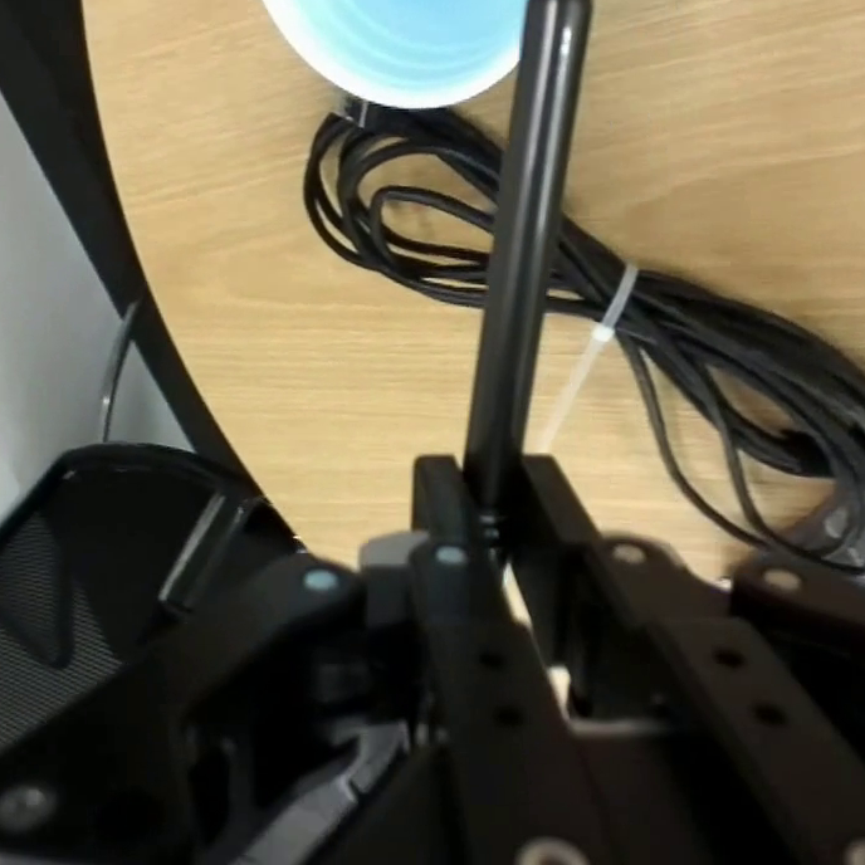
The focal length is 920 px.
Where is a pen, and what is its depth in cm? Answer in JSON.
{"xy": [528, 213], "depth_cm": 14.8}
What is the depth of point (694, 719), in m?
0.091
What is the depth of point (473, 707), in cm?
9.0
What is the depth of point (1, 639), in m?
1.135
